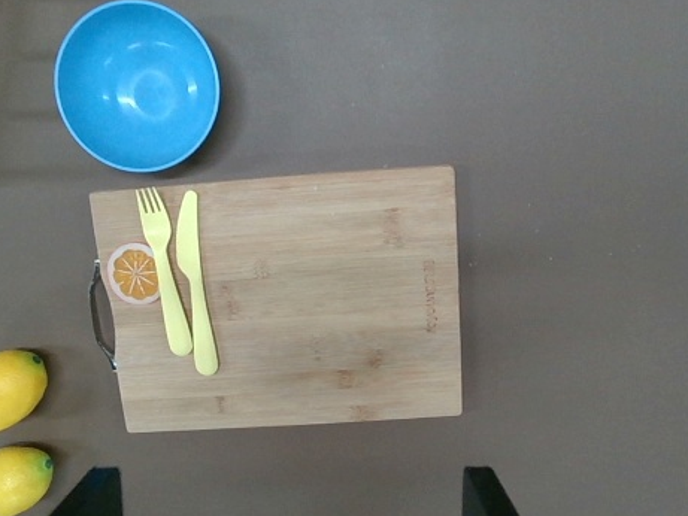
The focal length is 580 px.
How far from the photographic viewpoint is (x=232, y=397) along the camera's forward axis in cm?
55.1

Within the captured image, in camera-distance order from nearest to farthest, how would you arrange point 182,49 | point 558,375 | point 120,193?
point 182,49, point 120,193, point 558,375

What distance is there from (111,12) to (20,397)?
348 mm

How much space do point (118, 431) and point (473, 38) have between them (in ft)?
1.649

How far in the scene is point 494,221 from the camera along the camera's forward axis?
0.531 m

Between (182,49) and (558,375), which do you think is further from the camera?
(558,375)

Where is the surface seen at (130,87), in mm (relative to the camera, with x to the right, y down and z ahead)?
(-185, -148, 495)

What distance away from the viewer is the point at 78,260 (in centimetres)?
54.0

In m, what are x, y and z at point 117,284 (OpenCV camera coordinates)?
(-0.209, 0.024, 0.528)

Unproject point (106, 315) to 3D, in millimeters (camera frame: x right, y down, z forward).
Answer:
(-228, 55, 549)

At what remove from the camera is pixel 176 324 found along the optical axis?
20.90 inches

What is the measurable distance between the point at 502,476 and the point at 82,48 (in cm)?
54.9

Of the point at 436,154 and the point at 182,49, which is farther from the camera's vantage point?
the point at 436,154

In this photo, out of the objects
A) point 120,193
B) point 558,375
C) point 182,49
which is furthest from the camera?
point 558,375

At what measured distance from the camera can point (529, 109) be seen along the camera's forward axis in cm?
51.2

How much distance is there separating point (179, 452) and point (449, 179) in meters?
0.376

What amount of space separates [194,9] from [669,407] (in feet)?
1.892

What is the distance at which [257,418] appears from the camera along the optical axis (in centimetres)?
55.5

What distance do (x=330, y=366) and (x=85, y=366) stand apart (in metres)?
0.242

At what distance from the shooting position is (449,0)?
19.47 inches

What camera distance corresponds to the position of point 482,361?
556 mm

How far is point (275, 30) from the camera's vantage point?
19.68 inches

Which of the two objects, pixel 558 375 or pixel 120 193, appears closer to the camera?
pixel 120 193
